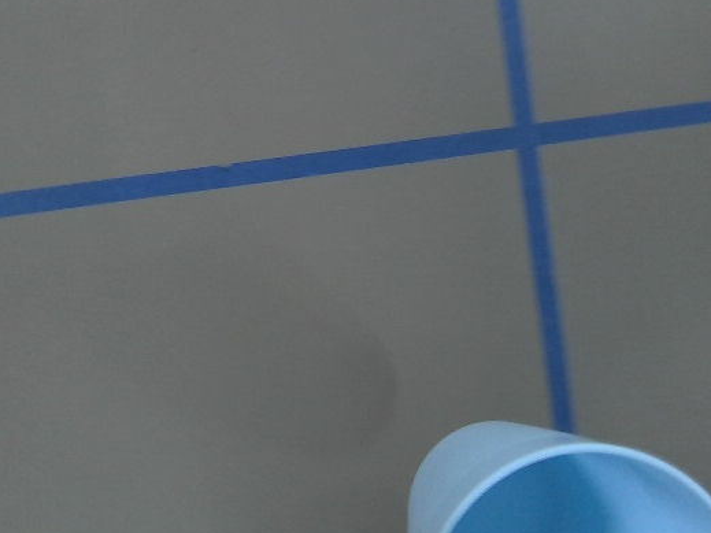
Prompt: Give me the depth of the surface at (317, 469). Measure in cm.
Response: 26.1

Prompt: how far is the surface at (373, 52) from the surface at (532, 244) in real life
Measure in cm.
Response: 10.5

Prompt: Report the depth value at the surface at (254, 469). Measure in cm.
Response: 25.9

Prompt: How far back from the lens is the surface at (688, 276) (cm)?
Response: 27.4

